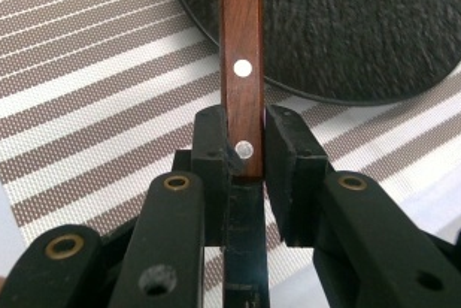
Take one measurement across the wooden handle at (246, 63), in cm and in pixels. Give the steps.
Real size ≈ 1.3 cm
Endpoints: (221, 63), (262, 63)
Size in the image = 262 - 221 = 41 px
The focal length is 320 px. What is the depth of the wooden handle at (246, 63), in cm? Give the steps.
Depth = focal length × real size / size in the image = 320 × 1.3 / 41 = 10.1 cm
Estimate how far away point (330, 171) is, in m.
0.079
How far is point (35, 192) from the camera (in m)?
0.158
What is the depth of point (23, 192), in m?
0.157
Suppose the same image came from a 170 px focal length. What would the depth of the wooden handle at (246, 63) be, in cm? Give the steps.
Depth = focal length × real size / size in the image = 170 × 1.3 / 41 = 5.4 cm
